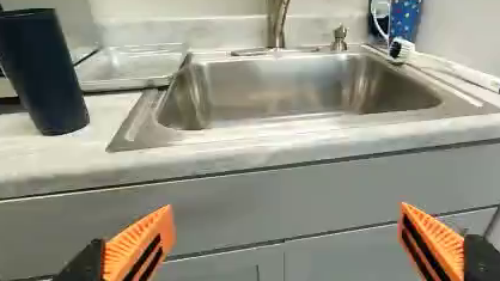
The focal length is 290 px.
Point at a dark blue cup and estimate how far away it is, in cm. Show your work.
Pixel: (26, 38)
Edges: (16, 10), (57, 134)
Size in pixels = sqrt((57 - 16)**2 + (134 - 10)**2) = 131 px
Actual size ~ 16.9 cm
Distance = focal length * actual size / size in pixels = 290 * 16.9 / 131 = 37.4 cm
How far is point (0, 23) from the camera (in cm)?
33.7
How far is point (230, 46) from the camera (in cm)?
87.7
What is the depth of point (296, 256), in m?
0.535
